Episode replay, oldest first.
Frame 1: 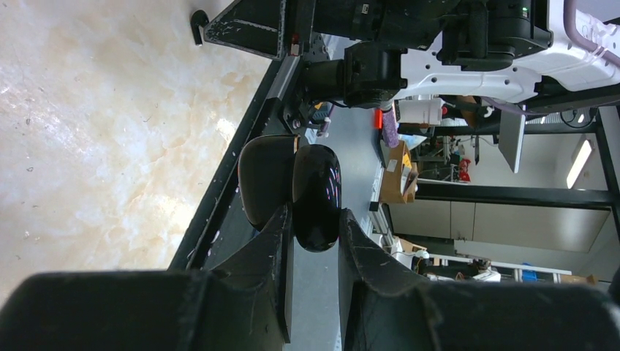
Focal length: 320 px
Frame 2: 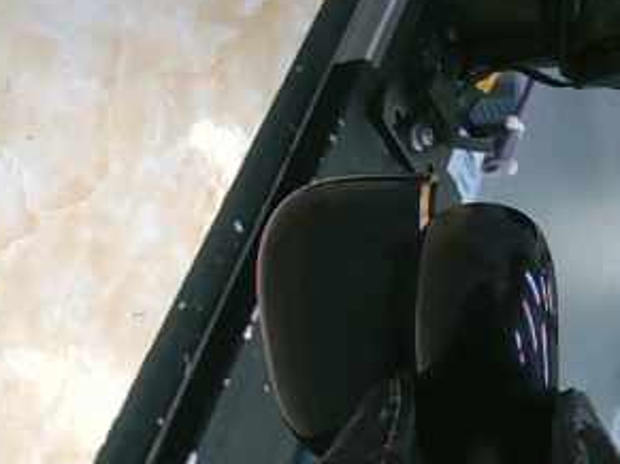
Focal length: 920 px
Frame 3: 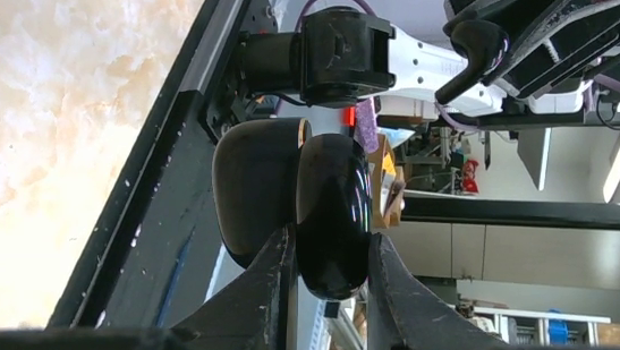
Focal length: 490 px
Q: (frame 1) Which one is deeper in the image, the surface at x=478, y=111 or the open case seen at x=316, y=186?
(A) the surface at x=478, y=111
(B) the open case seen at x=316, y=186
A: (A)
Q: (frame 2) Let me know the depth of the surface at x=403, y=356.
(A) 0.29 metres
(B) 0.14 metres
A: (B)
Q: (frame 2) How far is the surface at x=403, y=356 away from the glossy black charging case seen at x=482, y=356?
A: 0.02 metres
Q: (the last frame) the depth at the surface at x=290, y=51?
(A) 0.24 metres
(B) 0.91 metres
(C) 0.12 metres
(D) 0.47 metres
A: (D)
